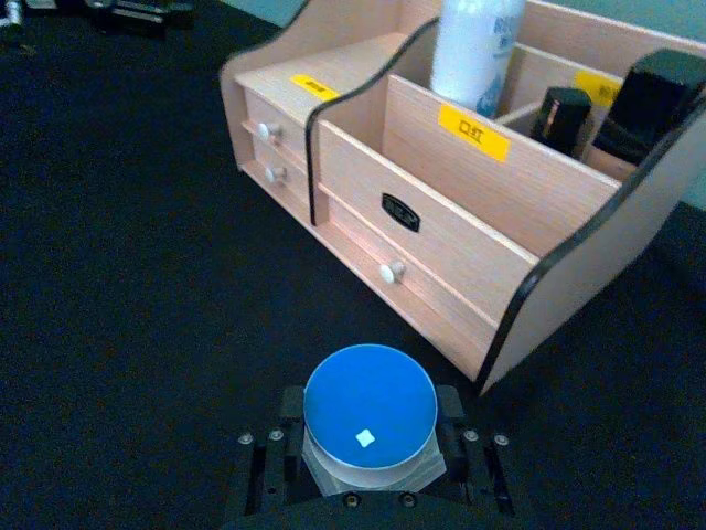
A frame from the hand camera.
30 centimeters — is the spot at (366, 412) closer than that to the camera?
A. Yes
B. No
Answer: A
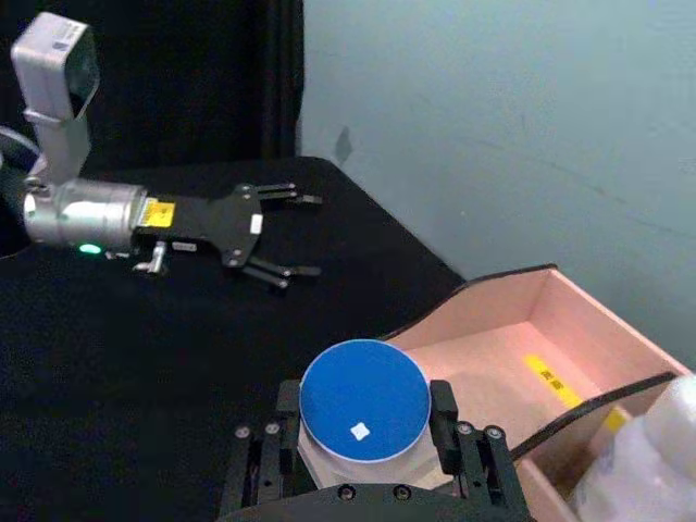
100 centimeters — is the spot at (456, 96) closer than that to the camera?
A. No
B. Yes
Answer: B
